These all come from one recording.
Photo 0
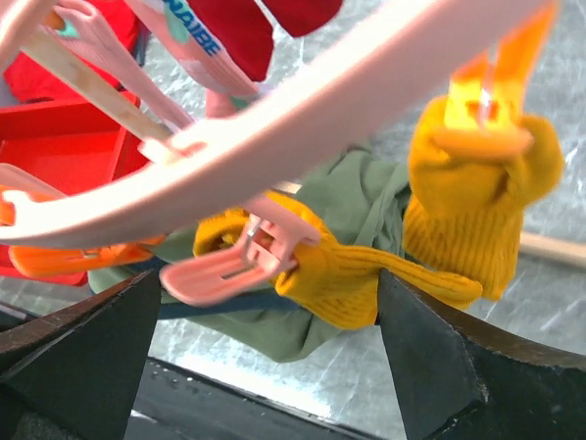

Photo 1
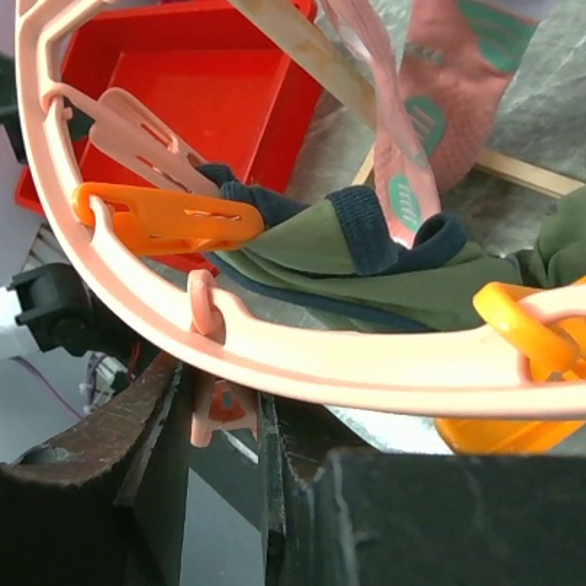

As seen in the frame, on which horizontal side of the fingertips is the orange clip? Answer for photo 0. right
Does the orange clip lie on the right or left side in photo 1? left
